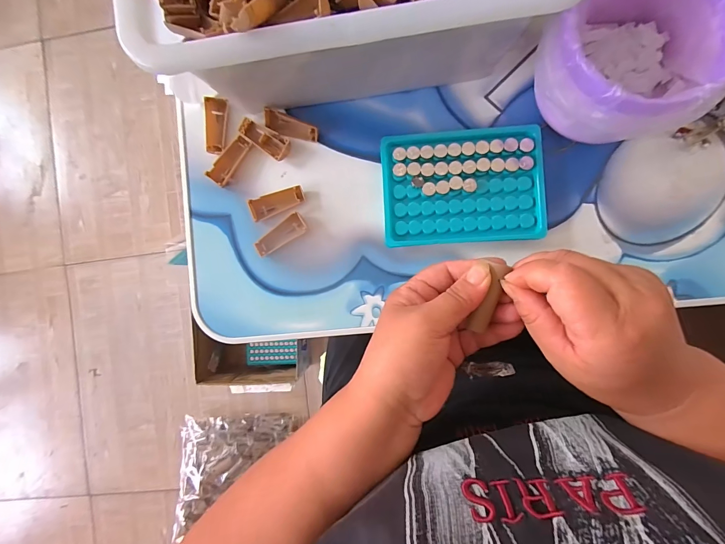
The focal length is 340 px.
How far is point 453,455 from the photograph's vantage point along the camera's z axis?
0.209 meters

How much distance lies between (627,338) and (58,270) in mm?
1188

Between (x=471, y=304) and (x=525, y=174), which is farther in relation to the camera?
(x=525, y=174)

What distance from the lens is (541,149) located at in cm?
28.4

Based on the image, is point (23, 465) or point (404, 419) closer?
point (404, 419)

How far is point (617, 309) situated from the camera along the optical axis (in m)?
0.175

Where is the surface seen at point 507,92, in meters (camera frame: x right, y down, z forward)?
(0.127, -0.157, 0.299)

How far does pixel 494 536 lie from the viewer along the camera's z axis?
16.7cm

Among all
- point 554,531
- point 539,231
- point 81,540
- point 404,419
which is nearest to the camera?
point 554,531

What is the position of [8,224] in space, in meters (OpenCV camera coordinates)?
(-0.949, -0.128, 0.919)

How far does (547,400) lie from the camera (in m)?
0.263

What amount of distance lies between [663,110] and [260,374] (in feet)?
2.502

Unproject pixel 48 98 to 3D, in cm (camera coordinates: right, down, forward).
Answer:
(-85.7, -47.6, 93.6)

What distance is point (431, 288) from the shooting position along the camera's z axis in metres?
0.248

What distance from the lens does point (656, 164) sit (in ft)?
0.940

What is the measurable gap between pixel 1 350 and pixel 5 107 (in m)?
0.670

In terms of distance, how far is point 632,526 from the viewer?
0.162 m

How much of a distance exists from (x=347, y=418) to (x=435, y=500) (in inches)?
2.59

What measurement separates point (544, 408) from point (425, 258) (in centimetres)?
14.9

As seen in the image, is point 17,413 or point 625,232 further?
point 17,413

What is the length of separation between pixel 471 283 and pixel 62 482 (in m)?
1.210

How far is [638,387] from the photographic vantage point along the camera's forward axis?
0.608ft

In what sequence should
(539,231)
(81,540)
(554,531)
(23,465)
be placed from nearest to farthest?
(554,531)
(539,231)
(81,540)
(23,465)
